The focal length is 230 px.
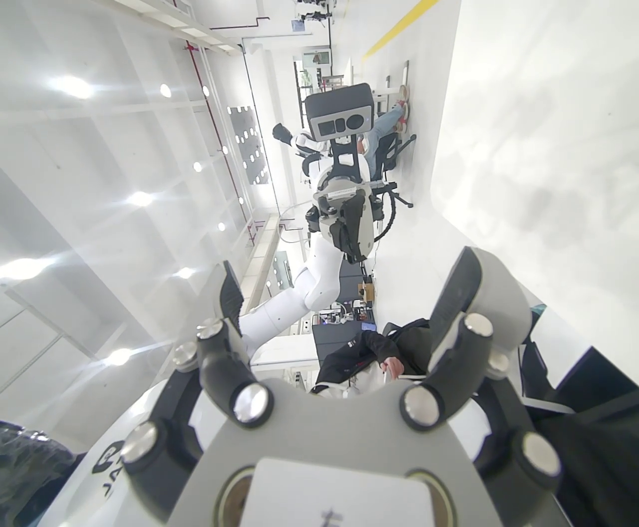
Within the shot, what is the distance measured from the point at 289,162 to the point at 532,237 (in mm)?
7287

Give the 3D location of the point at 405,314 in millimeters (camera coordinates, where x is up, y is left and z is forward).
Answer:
(-911, -889, 2976)

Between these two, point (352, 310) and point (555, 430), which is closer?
point (555, 430)

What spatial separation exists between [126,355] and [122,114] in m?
4.107

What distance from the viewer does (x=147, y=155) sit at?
13.689 feet

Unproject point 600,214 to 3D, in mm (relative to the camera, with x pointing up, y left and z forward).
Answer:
(29, -234, 199)

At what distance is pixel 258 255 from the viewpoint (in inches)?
270.33

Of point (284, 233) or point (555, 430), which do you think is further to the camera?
point (284, 233)

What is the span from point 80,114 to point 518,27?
5224mm

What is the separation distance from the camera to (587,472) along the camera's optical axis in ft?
1.409

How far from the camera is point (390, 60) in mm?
2758

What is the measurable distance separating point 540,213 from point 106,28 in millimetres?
6320

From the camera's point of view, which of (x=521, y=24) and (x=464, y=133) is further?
(x=464, y=133)

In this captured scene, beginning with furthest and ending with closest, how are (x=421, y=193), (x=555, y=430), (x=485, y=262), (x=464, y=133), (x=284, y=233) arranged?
(x=284, y=233) → (x=421, y=193) → (x=555, y=430) → (x=464, y=133) → (x=485, y=262)

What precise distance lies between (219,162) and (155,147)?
2.007 metres

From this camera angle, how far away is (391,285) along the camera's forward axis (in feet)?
11.793

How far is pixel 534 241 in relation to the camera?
0.872 feet

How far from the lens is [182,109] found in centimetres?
504.1

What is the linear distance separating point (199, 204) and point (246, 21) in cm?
460.6

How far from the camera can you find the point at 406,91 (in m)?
2.391

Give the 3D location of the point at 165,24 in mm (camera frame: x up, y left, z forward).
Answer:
(4476, 3493, 4468)

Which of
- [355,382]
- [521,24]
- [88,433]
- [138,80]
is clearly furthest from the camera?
[138,80]

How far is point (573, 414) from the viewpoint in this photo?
0.499m
